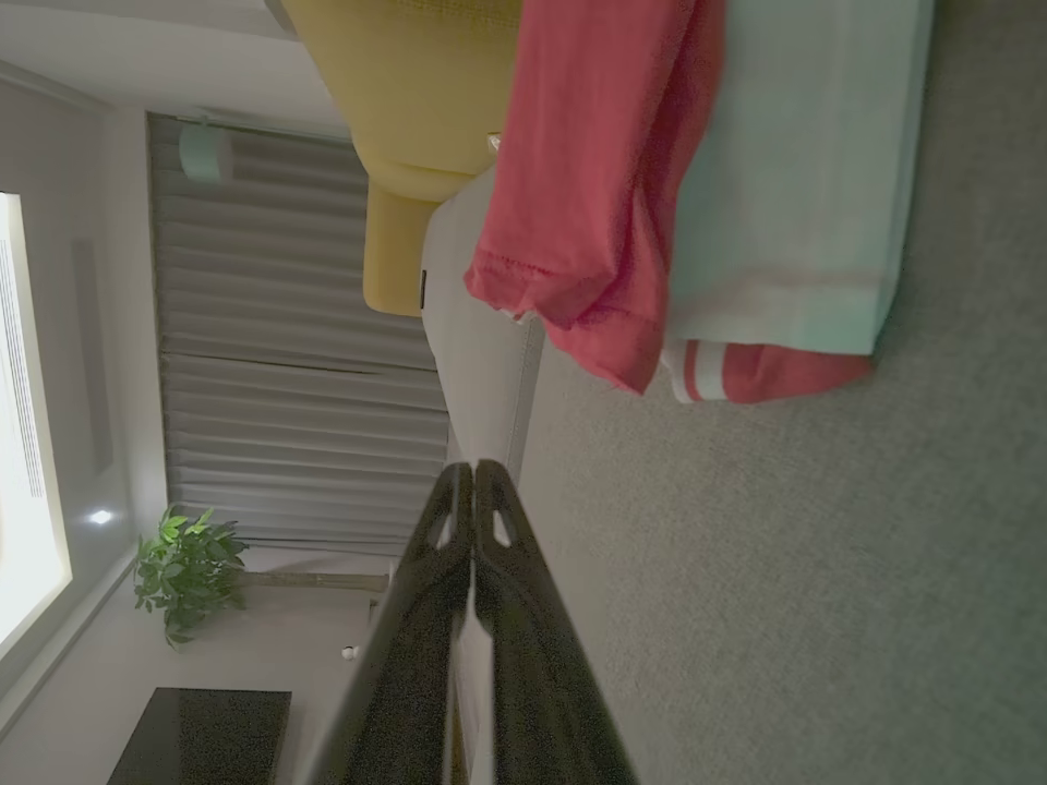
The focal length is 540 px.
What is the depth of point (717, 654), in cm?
17.8
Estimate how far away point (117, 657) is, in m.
3.10
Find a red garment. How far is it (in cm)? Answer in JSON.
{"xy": [620, 61], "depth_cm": 14.0}
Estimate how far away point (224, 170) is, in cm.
295.1
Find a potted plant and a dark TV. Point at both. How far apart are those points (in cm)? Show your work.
Potted plant: at (188, 570), depth ≈ 333.2 cm
Dark TV: at (207, 737), depth ≈ 259.3 cm
Offset across the image ≈ 79.2 cm
Depth offset = 333.2 - 259.3 = 73.9 cm
Straight-line distance = sqrt(offset across the image^2 + depth offset^2) = sqrt(79.2^2 + 73.9^2) = 108.3 cm
